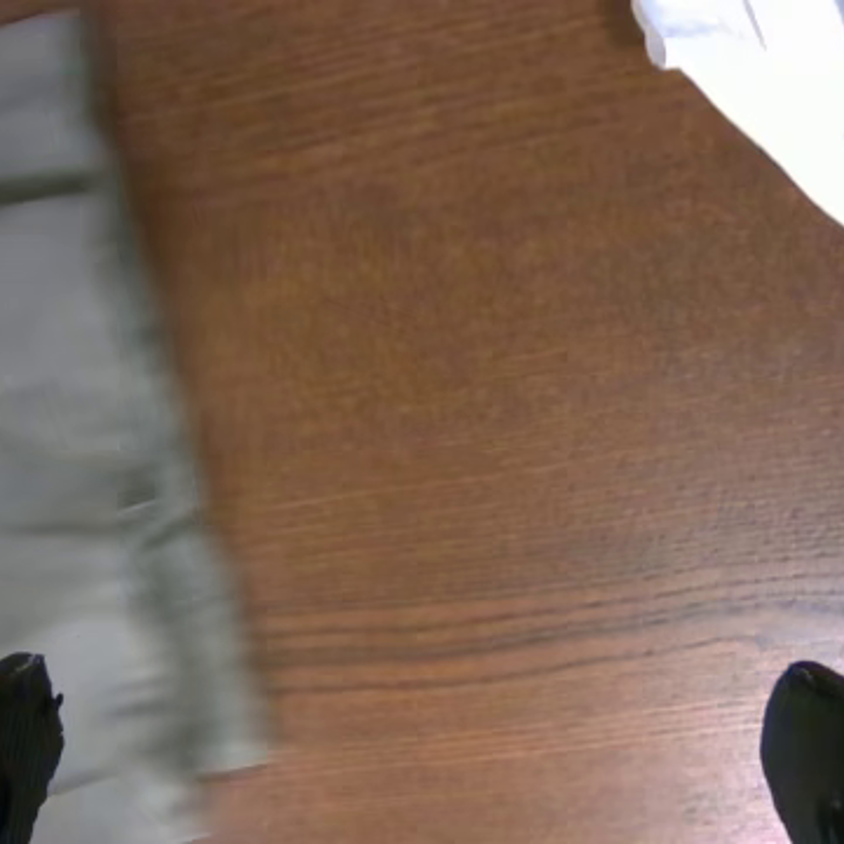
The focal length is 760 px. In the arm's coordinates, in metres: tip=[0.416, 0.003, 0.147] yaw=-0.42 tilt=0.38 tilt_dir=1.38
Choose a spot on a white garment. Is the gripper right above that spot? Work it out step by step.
White garment: at (795, 66)
Where the gripper would land: (455, 498)
Offset right in the picture ≈ 0.101 m
Offset up in the picture ≈ 0.134 m
Picture right, in the arm's axes = (cos(yaw), sin(yaw)) = (cos(-0.42), sin(-0.42)) = (0.913, -0.408)
Picture up, in the arm's axes = (-sin(yaw), cos(yaw)) = (0.408, 0.913)
Move = offset right × picture right + offset up × picture up = 0.101 × (0.913, -0.408) + 0.134 × (0.408, 0.913) = (0.147, 0.081) m
Target = tip + move = (0.416, 0.003) + (0.147, 0.081) = (0.563, 0.084) m
Distance to move = √(0.147² + 0.081²) = 0.168 m
Lined up (within 0.02 m)? 0.168 ≥ 0.02, so no
